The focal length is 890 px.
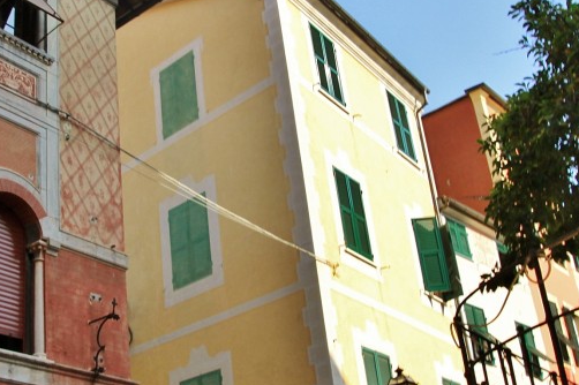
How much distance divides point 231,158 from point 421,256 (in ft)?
14.6

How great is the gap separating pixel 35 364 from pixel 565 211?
17.0 ft

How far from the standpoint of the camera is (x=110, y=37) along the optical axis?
466 inches

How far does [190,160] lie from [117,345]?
6904 mm

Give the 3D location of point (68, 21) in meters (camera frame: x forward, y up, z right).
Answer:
(11.30, 2.23, -2.87)

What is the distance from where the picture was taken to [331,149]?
16.0 m

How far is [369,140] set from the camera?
58.0 ft

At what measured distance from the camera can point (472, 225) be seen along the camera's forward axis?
20444 mm

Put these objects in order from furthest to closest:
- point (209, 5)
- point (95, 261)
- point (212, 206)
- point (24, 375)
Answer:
1. point (209, 5)
2. point (212, 206)
3. point (95, 261)
4. point (24, 375)

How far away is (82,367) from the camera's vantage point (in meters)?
9.27

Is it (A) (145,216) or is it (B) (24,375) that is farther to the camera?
(A) (145,216)

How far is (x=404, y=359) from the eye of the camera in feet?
51.1

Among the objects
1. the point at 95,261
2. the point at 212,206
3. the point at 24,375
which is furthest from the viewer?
the point at 212,206

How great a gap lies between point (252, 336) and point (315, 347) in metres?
1.21

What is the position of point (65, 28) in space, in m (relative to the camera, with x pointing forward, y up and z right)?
(11.18, 2.12, -2.89)

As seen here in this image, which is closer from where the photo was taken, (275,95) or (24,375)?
(24,375)

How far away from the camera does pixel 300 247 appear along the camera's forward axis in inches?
561

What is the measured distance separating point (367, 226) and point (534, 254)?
30.6 feet

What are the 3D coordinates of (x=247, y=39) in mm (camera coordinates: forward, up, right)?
(16529, 2850, -794)

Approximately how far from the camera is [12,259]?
9332 mm

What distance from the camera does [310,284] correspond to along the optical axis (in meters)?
13.9

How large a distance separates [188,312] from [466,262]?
22.6 ft

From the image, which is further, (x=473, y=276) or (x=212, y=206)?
(x=473, y=276)
